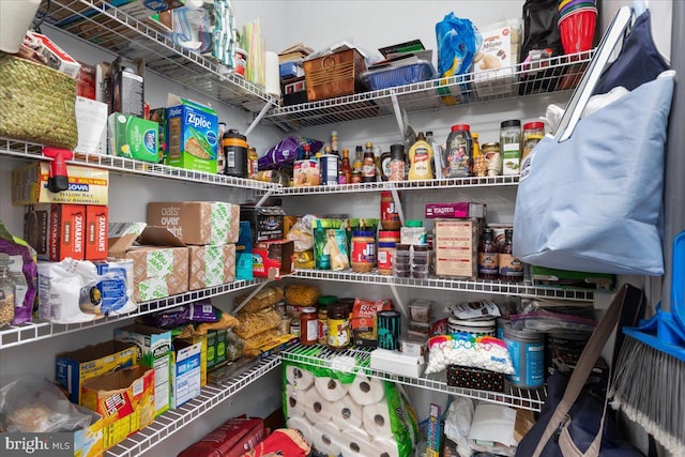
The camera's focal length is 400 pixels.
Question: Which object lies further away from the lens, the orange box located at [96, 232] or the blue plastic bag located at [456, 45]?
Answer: blue plastic bag

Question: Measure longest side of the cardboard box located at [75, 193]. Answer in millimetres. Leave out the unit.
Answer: 245

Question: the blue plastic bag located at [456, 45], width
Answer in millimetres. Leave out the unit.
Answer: 152

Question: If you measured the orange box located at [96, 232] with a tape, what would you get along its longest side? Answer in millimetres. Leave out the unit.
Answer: 139

